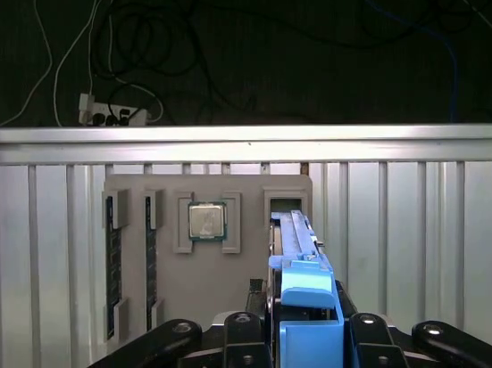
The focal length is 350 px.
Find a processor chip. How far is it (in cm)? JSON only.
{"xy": [206, 221], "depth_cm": 33.9}
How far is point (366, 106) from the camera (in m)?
1.193
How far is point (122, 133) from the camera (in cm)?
35.7
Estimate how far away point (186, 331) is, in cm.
10.2
